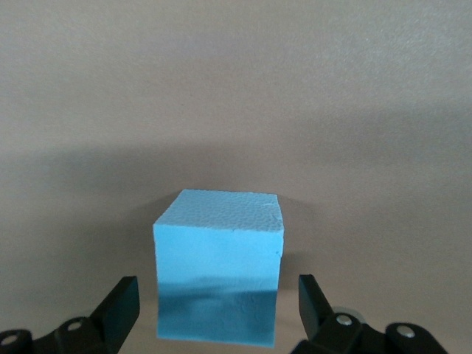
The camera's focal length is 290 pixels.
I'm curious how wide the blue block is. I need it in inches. 2.3 inches.
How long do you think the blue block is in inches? 3.2 inches.
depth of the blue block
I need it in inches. 5.1 inches.
